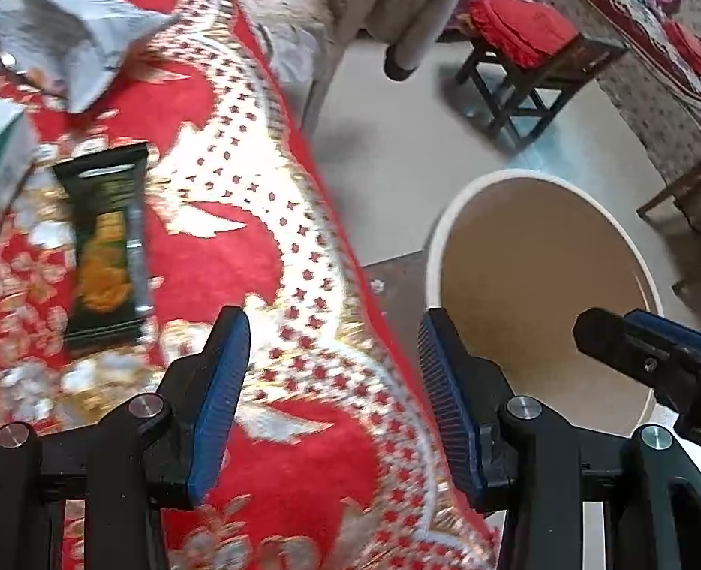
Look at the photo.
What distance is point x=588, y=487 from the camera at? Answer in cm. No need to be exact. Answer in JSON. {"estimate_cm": 7}
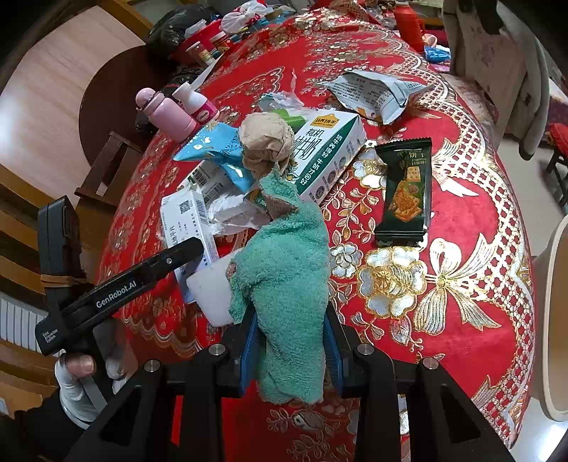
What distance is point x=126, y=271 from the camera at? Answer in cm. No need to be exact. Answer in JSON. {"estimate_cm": 12}
